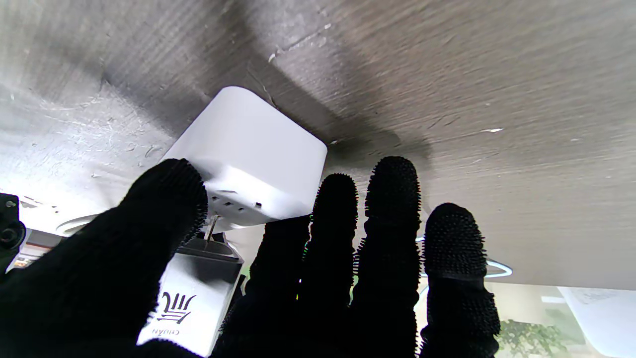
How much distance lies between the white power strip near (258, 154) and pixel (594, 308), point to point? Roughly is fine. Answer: 43 centimetres
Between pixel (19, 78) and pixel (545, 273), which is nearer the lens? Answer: Pixel (19, 78)
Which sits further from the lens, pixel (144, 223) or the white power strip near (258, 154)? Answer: The white power strip near (258, 154)
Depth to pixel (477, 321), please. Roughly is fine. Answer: 8 centimetres
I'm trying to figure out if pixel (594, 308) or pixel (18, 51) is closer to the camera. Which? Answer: Pixel (18, 51)
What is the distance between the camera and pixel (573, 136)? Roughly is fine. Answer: 9 centimetres
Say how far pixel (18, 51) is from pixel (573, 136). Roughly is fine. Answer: 18 centimetres
